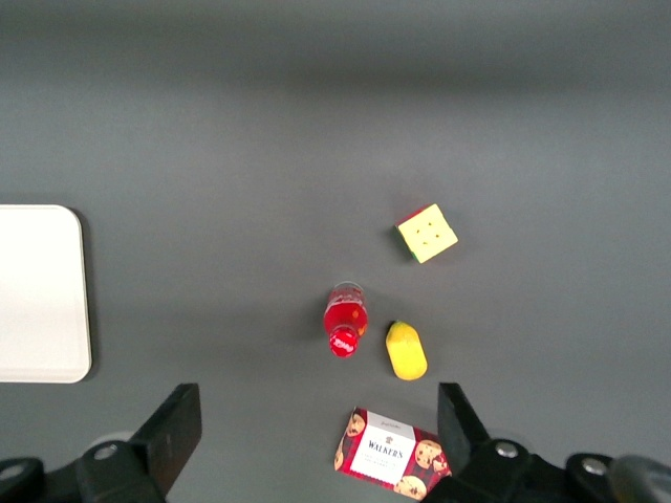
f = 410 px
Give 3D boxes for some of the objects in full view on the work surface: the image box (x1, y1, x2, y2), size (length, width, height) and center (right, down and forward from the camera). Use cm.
- red bottle: [324, 282, 368, 357]; [4.5, 4.5, 18.5]; [1.4, 7.0, 49.0] cm
- yellow mango: [386, 321, 428, 380]; [7.7, 4.6, 4.8]; [9.6, 13.5, 56.3] cm

